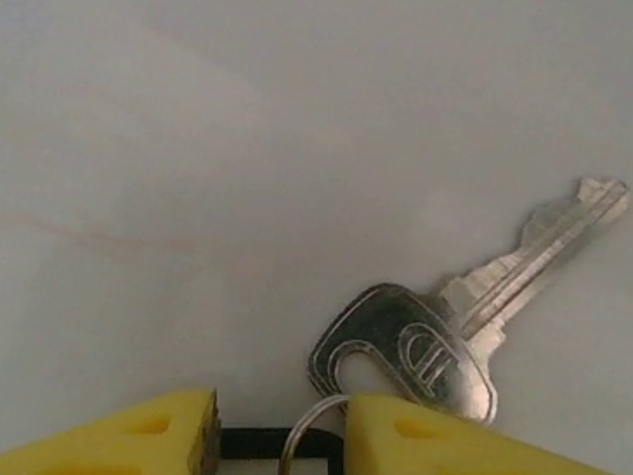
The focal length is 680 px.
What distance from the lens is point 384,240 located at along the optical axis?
104 millimetres

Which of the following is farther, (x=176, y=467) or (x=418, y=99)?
(x=418, y=99)

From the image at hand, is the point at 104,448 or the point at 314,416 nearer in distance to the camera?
the point at 104,448

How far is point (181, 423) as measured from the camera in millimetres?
81

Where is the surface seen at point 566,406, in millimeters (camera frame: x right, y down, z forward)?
(36, 24, 102)

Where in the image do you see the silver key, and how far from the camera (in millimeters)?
[418, 347], 102 millimeters

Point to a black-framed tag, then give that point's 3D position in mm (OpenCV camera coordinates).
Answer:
[245,442], at (-10, 29, 99)

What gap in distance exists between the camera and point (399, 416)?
0.085m

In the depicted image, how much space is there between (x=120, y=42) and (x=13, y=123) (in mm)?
22

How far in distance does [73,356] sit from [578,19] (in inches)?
3.70

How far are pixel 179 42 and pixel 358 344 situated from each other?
0.055m

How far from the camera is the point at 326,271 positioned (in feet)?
0.339

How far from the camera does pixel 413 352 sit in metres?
0.102

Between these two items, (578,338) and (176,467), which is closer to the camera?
(176,467)

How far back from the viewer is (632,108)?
10.6 centimetres

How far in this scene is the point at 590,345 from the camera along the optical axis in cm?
10.3

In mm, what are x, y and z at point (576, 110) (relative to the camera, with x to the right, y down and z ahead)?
(40, -20, 106)

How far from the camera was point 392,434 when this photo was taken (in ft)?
0.264

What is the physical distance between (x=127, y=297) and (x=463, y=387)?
0.168 ft
